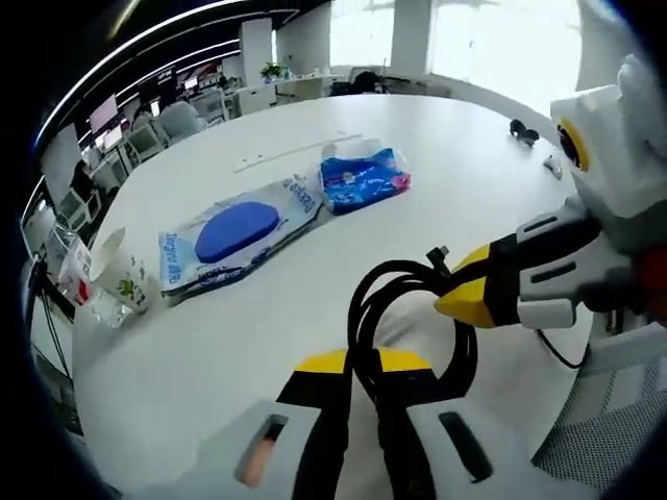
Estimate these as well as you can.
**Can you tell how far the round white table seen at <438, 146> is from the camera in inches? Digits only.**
17.4

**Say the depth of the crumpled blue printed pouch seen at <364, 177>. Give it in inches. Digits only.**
11.6

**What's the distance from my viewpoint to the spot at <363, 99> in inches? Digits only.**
31.8

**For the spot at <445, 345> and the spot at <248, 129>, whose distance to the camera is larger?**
spot at <248, 129>

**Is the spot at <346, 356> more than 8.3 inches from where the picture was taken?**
Nope

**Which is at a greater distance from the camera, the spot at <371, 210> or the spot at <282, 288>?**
spot at <371, 210>

